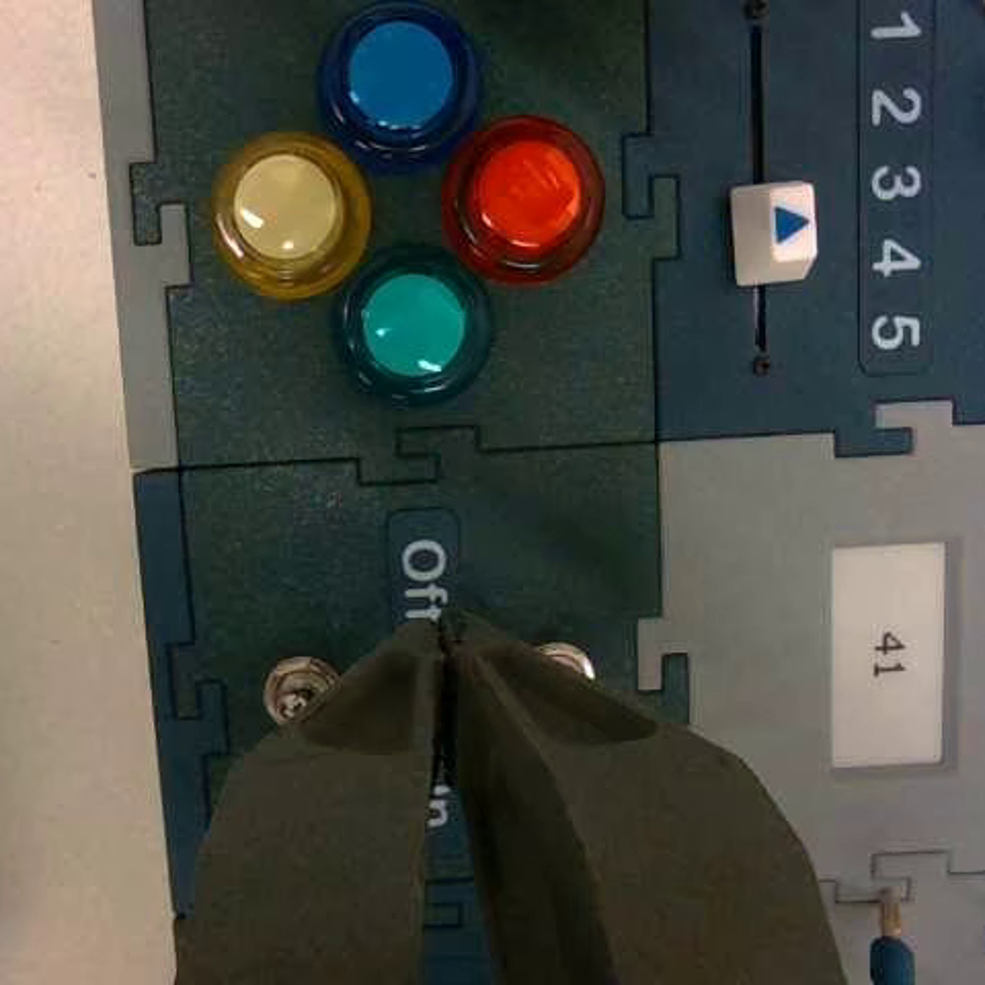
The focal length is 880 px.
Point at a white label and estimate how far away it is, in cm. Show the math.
Position in the image: (889, 579)
Opposite edges: (888, 546), (888, 764)
Span in the image = 764 - 546 = 218 px
True span ~ 4.8 cm
Depth = focal length * true span / span in the image = 880 * 4.8 / 218 = 19.4 cm
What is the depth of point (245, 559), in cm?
18.4
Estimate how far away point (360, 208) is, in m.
0.18
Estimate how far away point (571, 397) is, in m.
0.18
